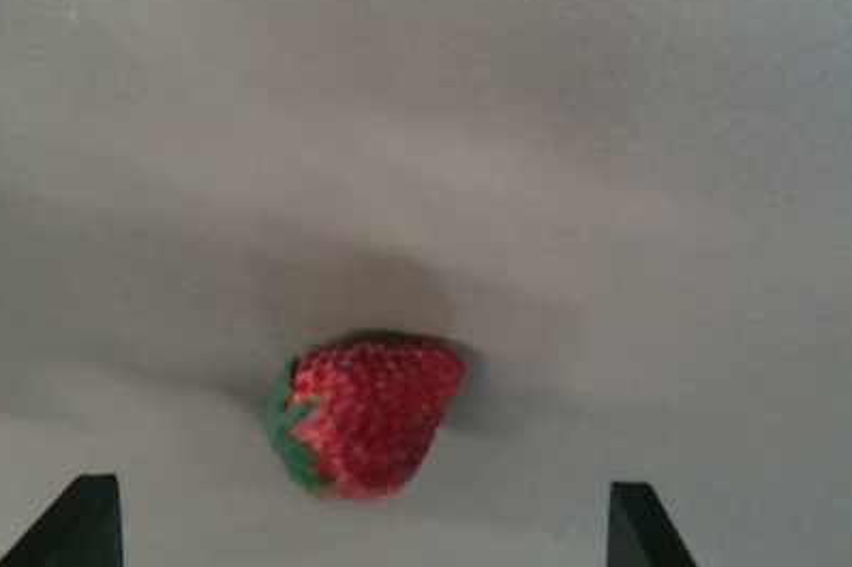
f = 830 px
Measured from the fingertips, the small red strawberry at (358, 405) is 21 mm away.
